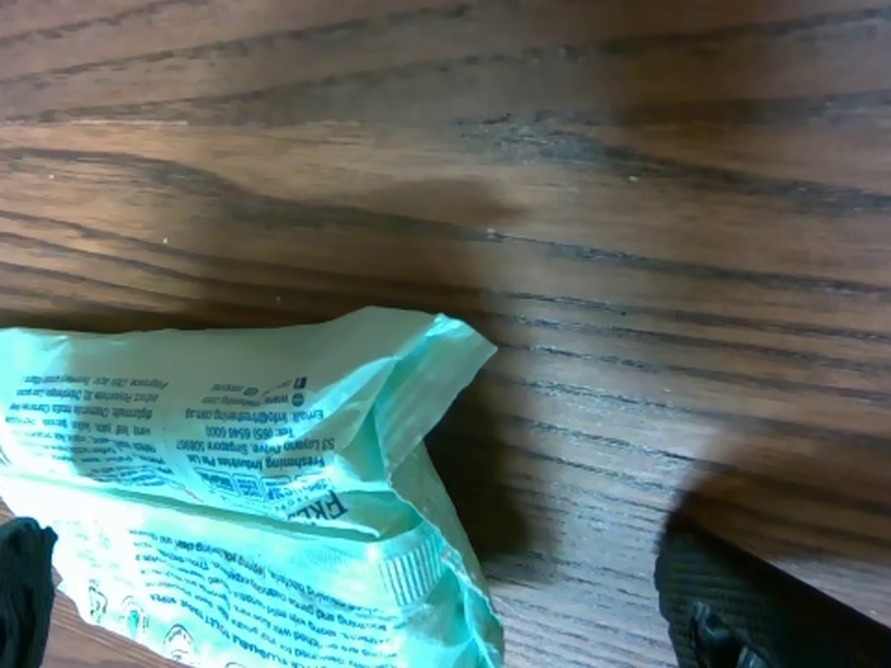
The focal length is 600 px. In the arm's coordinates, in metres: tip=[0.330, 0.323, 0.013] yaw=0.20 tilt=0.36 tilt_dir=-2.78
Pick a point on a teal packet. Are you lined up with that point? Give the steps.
Teal packet: at (212, 453)
Going straight down, the gripper lands at: (372, 551)
Gap right in the image ~ -0.020 m
Gap up in the image ~ 0.021 m
Image right, in the arm's axes = (cos(yaw), sin(yaw)) = (cos(0.20), sin(0.20)) = (0.980, 0.199)
Image up, in the arm's axes = (-sin(yaw), cos(yaw)) = (-0.199, 0.980)
Move = gap right * image right + gap up * image up = -0.020 * (0.980, 0.199) + 0.021 * (-0.199, 0.980) = (-0.024, 0.017) m
Target = tip + move = (0.330, 0.323) + (-0.024, 0.017) = (0.306, 0.340) m
Length of the move = sqrt((-0.024)**2 + 0.017**2) = 0.029 m
Lined up (within 0.02 m)? 0.029 >= 0.02, so no
